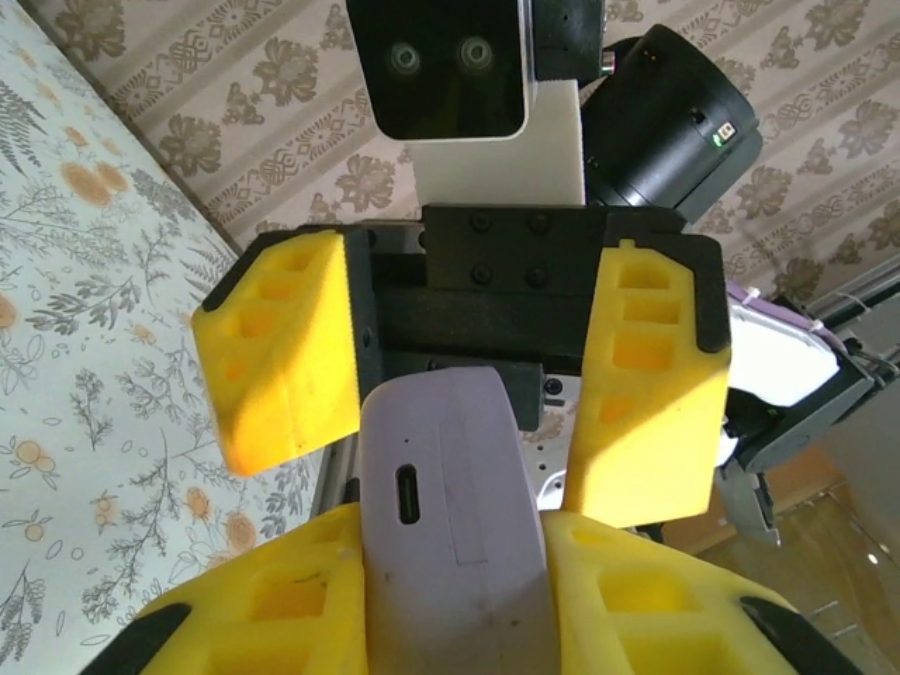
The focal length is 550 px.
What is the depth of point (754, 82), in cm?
63.2
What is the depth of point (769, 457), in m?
0.442
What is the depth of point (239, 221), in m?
0.646
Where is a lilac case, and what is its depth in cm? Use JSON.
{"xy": [450, 549], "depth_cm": 7.1}
